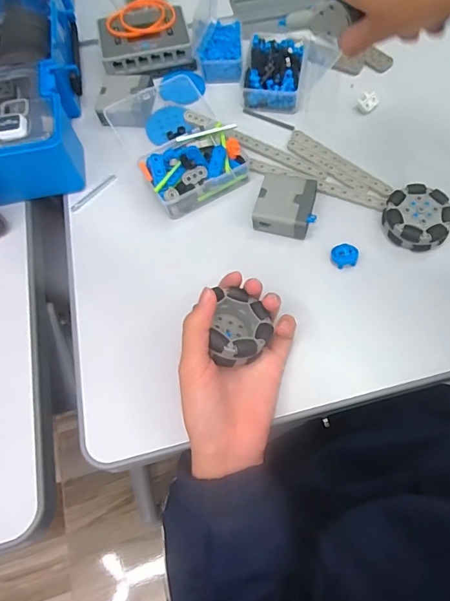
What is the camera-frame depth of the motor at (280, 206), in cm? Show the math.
Opposite edges: (290, 176), (277, 235)
Real size parallel to the image plane ≈ 5.7 cm
Size in pixels = √((290 − 277)² + (235 − 176)²) = 60 px
Focal length ≈ 430 px
Distance = focal length × real size / size in pixels = 430 × 5.7 / 60 = 40.9 cm
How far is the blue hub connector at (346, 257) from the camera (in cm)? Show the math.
Opposite edges: (330, 256), (359, 256)
Real size parallel to the image plane ≈ 2.6 cm
Size in pixels = 359 − 330 = 29 px
Distance = focal length × real size / size in pixels = 430 × 2.6 / 29 = 38.6 cm
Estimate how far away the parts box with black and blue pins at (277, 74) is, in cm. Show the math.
Opposite edges: (274, 38), (274, 111)
Real size parallel to the image plane ≈ 8.2 cm
Size in pixels = 111 − 38 = 73 px
Distance = focal length × real size / size in pixels = 430 × 8.2 / 73 = 48.3 cm
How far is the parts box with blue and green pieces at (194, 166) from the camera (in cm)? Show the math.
Opposite edges: (142, 173), (235, 125)
Real size parallel to the image plane ≈ 10.2 cm
Size in pixels = √((235 − 142)² + (173 − 125)²) = 105 px
Distance = focal length × real size / size in pixels = 430 × 10.2 / 105 = 41.8 cm
